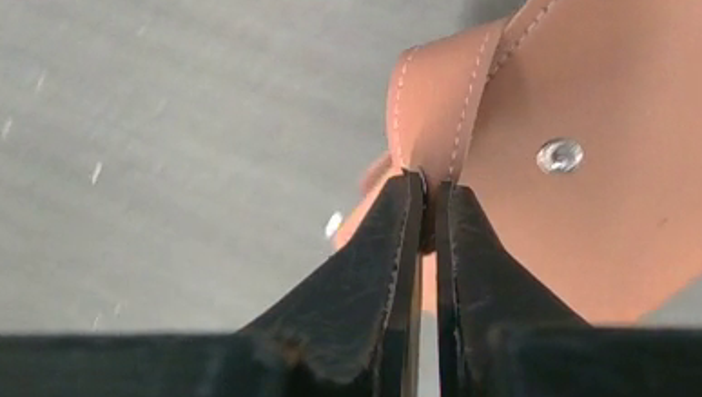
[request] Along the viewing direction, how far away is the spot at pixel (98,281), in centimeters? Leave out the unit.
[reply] 27.3
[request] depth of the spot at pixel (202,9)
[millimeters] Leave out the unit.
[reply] 217
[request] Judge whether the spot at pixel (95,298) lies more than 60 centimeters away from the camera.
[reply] no
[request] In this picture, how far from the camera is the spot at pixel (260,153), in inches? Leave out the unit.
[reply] 9.0
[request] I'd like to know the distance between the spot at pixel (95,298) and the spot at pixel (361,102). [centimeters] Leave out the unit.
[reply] 12.5
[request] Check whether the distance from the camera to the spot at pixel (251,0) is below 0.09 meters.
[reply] no
